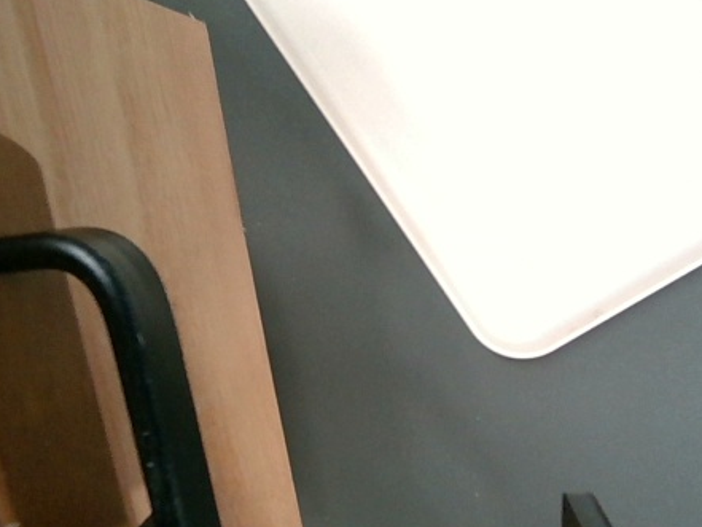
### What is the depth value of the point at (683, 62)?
310 millimeters

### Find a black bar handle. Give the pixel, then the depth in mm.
(159, 424), 118 millimeters

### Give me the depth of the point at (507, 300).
363 millimeters

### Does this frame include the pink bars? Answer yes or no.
No

